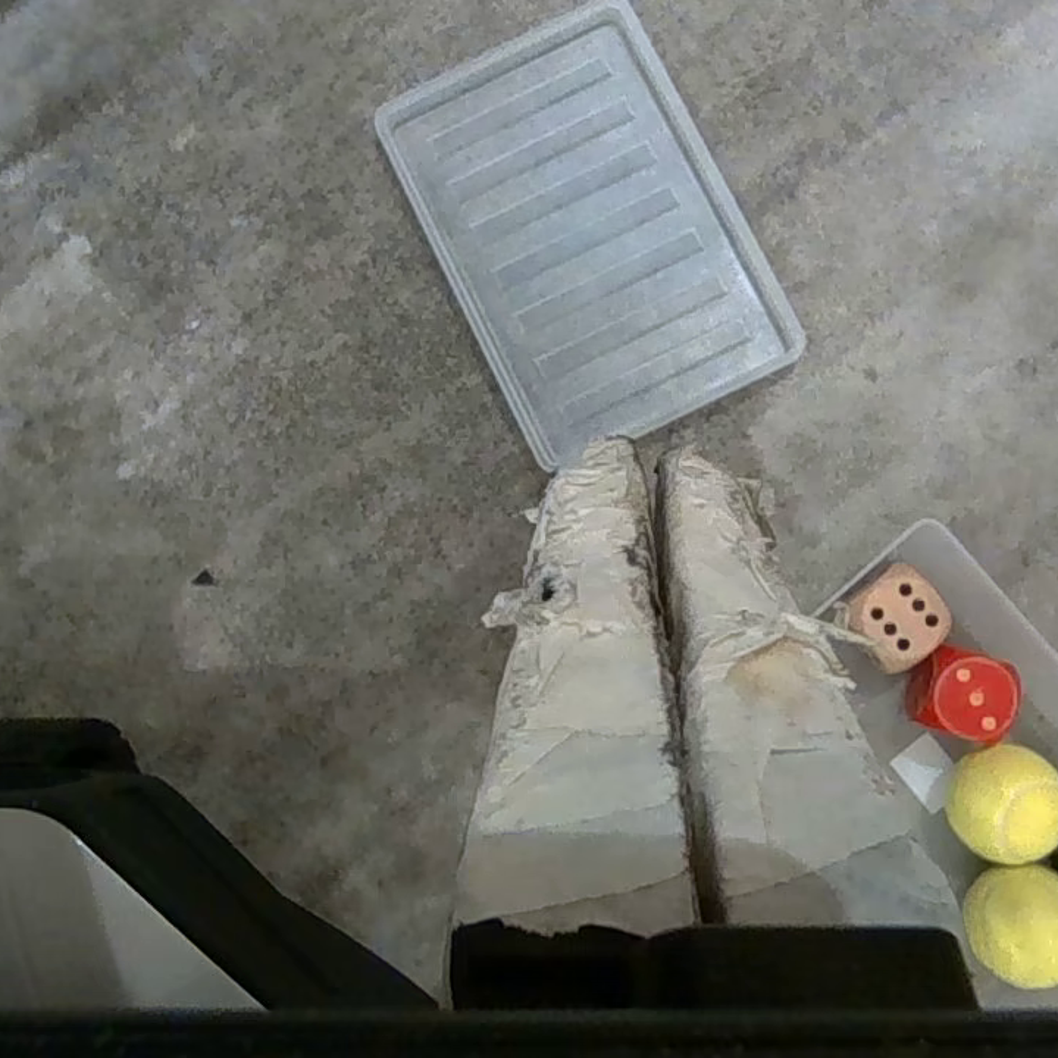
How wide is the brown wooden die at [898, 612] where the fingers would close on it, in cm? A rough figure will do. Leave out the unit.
4
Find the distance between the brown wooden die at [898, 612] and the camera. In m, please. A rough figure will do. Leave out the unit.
0.52
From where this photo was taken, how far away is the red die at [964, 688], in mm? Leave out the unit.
516
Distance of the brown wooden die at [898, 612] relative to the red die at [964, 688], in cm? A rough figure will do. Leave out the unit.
5
